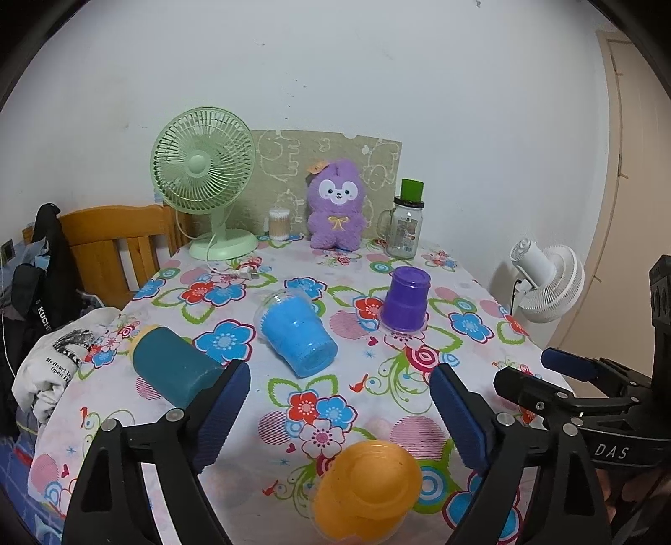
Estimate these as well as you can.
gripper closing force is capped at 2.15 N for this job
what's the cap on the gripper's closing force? the closing force is capped at 2.15 N.
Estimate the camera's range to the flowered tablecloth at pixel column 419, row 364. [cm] 30.2 centimeters
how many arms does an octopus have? an octopus has eight arms.
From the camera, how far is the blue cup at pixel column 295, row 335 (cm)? 26.0 centimeters
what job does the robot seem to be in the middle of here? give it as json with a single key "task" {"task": "handling or sorting the things on the table"}
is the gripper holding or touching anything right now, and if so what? nothing that i can see
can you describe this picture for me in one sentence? two dark grippers reach over a table with a flowery cloth, which holds several colourful cups, a green fan, a purple plush toy and a glass jar with a green lid.
